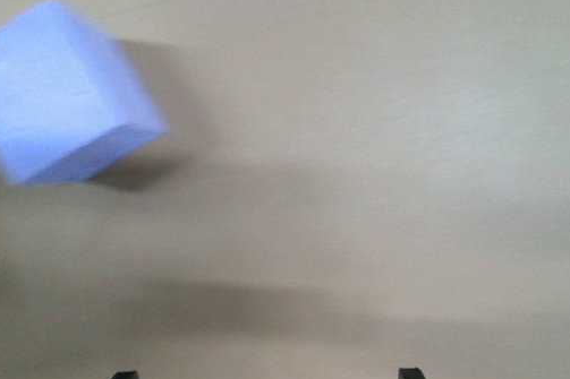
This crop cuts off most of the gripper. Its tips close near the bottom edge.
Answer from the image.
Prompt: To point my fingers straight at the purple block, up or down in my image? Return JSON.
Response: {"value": "up"}

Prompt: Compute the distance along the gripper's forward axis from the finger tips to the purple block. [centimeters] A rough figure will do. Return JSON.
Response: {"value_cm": 4}

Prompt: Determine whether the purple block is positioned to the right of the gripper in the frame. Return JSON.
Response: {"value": false}

